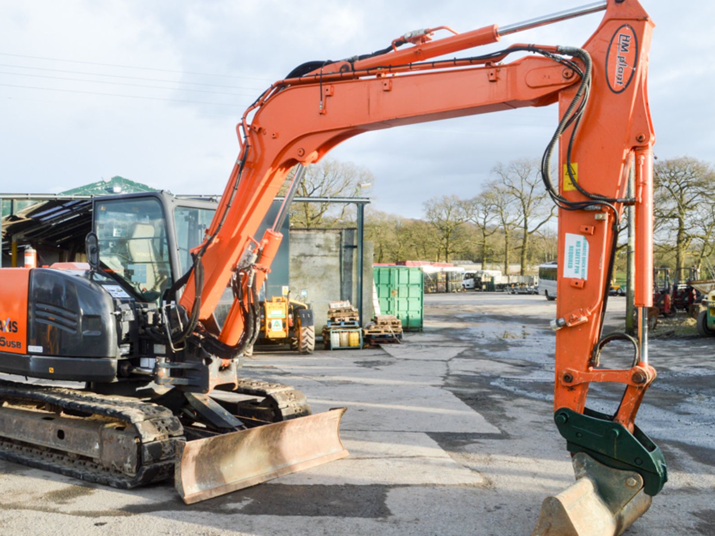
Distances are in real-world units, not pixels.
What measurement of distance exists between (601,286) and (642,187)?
2.35ft

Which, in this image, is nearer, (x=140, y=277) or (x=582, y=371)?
(x=582, y=371)

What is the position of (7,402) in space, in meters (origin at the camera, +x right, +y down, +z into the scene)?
(-3.76, 1.45, 7.13)

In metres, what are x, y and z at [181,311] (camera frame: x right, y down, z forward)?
(-1.62, 0.40, 6.17)

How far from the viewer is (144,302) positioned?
6.55 m

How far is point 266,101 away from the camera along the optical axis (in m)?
6.12

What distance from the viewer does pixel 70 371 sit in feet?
20.3

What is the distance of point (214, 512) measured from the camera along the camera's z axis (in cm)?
514

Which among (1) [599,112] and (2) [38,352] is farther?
(2) [38,352]

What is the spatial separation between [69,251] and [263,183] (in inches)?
1011

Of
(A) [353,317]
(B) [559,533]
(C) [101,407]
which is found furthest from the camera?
(A) [353,317]

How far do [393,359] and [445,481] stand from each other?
9.95 meters

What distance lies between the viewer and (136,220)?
648 cm

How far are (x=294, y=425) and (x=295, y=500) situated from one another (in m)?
0.98

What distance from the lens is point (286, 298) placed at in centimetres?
1720

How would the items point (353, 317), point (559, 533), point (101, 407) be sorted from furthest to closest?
point (353, 317)
point (101, 407)
point (559, 533)

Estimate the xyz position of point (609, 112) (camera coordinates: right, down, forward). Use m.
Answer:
(1.70, -1.05, 4.64)

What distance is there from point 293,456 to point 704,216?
3564cm

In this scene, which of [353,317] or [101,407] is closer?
[101,407]

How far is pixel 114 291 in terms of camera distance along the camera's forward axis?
6528mm

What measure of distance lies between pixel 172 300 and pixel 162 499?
5.93 feet

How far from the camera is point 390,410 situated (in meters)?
9.30

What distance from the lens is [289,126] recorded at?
596cm
